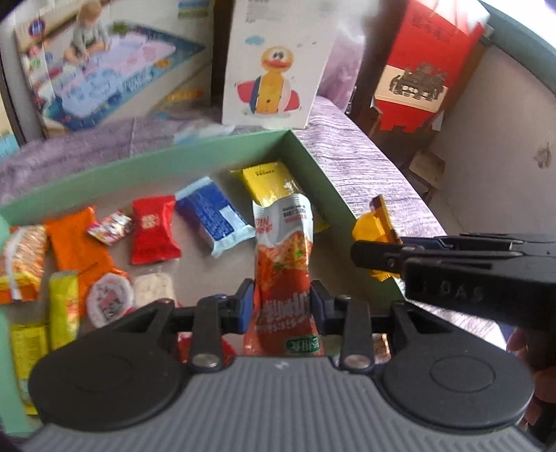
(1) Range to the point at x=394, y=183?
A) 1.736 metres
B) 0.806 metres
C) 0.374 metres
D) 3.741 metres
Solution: C
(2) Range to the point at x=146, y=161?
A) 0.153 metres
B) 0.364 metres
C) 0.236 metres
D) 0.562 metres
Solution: C
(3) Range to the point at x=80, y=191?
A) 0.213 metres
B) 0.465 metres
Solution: A
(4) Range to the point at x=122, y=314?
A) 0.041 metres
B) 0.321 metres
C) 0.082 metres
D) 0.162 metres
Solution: D
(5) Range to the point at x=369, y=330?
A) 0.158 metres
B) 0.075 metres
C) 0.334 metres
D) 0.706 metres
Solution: B
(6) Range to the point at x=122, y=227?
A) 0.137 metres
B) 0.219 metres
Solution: B
